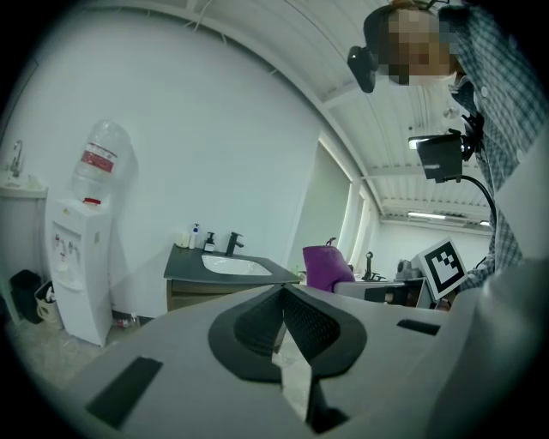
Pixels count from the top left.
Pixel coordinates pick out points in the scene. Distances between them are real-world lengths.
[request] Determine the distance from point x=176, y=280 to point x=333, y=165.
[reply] 2.60 m
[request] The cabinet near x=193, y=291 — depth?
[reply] 0.45 m
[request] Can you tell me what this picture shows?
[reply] It is a fisheye view over a gripper in a white-walled room with a water dispenser, a sink on a dark countertop, and a person in a checked shirt whose face is pixelated.
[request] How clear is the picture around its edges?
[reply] The fisheye view fades into dark, blurry corners, while the middle of the picture is reasonably well lit.
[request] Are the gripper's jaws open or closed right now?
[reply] They look closed at the tips.
